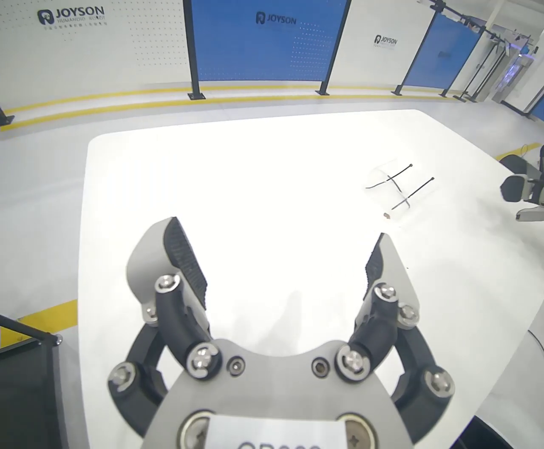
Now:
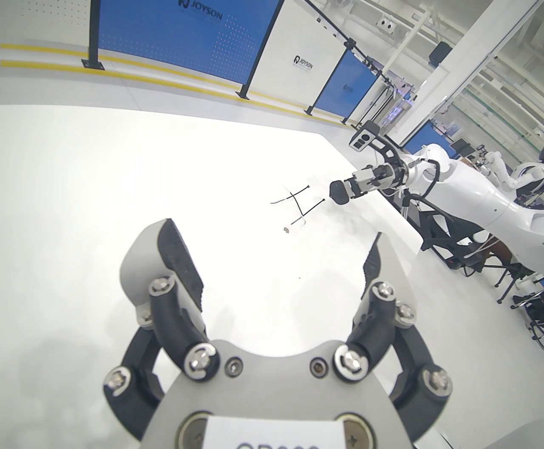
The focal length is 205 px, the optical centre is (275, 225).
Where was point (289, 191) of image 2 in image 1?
[386, 173]
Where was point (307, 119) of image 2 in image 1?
[396, 100]
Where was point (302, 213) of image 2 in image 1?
[405, 196]
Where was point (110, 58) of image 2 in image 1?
[209, 88]
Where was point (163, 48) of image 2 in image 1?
[248, 67]
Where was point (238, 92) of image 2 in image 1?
[317, 91]
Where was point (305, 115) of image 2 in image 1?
[393, 96]
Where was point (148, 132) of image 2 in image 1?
[245, 136]
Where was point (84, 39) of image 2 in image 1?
[187, 75]
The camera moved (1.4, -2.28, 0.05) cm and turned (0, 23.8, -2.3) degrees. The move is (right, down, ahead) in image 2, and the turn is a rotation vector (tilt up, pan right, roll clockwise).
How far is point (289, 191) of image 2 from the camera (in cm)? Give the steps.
In image 1: (386, 173)
Lens distortion: small
Without the rotation = (386, 173) rotated by (0, -23.8, 2.3) degrees = (293, 182)
Parallax in y = 182 - 191 = -9 px, too small to triangulate
Depth by eye: about 47.2 cm
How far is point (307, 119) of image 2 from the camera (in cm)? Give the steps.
In image 1: (396, 100)
Lens distortion: small
Without the rotation = (396, 100) rotated by (0, -23.8, 2.3) degrees = (303, 120)
Parallax in x = 303 - 307 = -4 px, too small to triangulate
Depth by eye: about 319.6 cm
